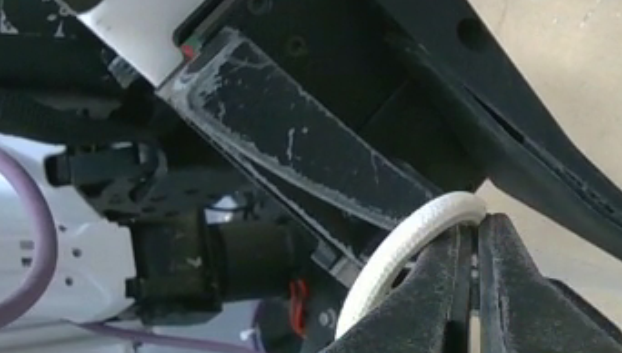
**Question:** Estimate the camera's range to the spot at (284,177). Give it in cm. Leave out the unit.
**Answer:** 19.5

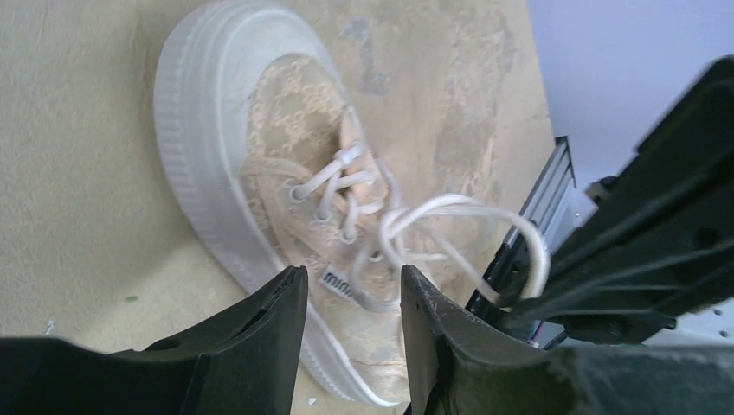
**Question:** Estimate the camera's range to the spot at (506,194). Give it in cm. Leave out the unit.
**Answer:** 46.1

